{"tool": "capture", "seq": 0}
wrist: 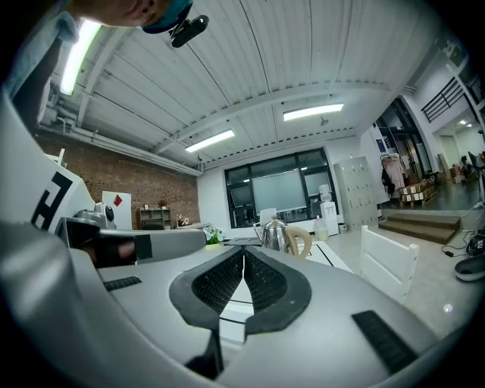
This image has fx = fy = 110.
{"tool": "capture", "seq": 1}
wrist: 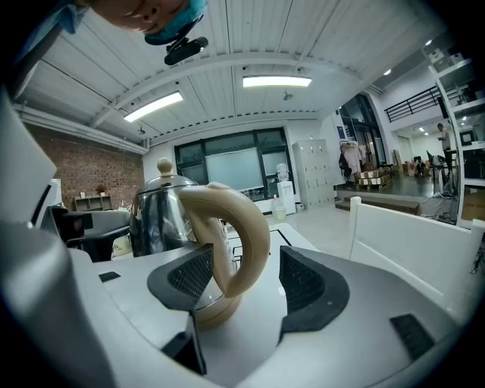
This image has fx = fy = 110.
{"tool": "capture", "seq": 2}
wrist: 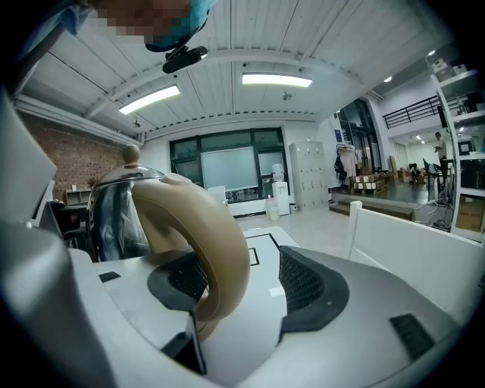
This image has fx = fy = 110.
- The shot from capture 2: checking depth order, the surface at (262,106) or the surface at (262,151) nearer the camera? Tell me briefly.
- The surface at (262,106) is nearer.
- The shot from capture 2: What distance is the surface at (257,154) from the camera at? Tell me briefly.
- The surface at (257,154) sits about 11.2ft away.
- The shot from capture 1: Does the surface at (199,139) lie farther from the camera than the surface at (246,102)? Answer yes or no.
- Yes
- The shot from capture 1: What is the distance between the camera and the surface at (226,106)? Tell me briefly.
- Looks like 8.1ft.
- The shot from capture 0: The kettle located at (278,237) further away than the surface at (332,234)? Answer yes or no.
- No
